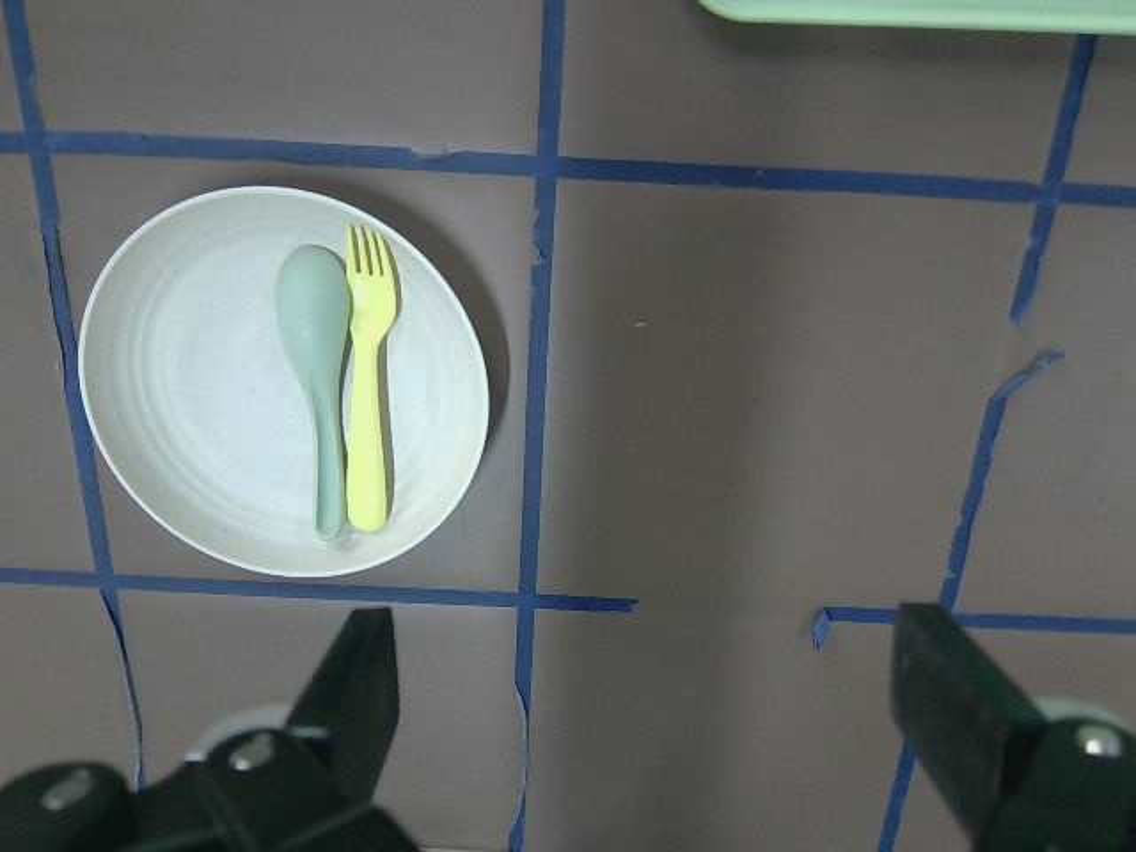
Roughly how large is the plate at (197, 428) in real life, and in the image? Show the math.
Real size ~ 19.7 cm
Opposite edges: (93, 287), (472, 477)
Size in pixels = sqrt((472 - 93)**2 + (477 - 287)**2) = 424 px
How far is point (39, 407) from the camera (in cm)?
43.6
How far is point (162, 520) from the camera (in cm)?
42.5
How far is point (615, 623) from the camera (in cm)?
47.7
